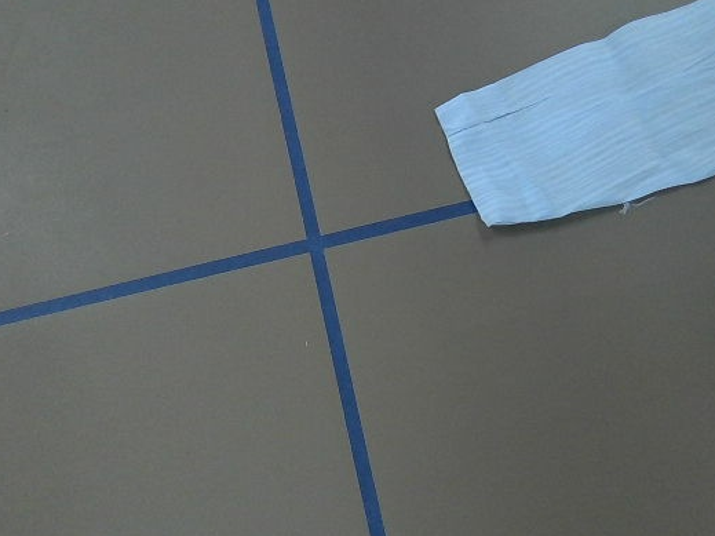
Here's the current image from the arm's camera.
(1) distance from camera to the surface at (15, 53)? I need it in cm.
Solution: 51.1 cm
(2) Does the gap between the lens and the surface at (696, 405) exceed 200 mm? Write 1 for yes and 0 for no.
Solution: 1
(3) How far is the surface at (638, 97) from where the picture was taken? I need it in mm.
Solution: 459 mm
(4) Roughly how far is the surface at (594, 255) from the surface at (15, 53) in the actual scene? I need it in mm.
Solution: 468 mm
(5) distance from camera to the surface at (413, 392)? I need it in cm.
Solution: 43.3 cm
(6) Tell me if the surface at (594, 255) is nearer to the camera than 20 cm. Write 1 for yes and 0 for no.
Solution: 0
